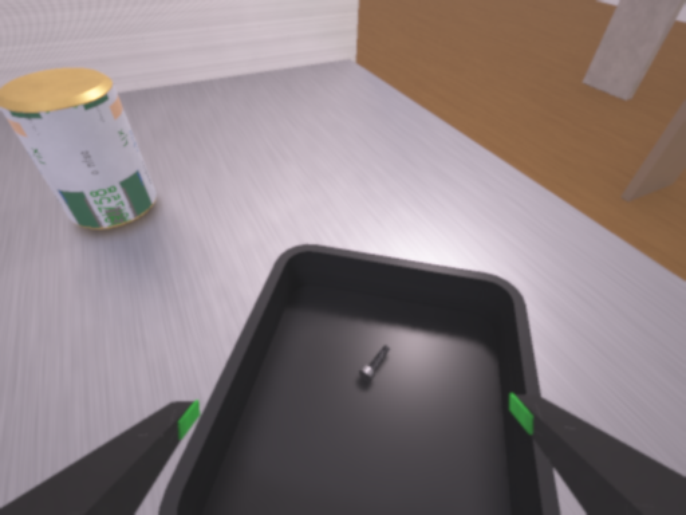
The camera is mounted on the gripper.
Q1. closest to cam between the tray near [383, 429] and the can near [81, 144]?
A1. the tray

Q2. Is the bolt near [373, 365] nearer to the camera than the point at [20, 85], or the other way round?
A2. the bolt near [373, 365]

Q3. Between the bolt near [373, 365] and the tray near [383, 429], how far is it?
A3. 1.4 inches

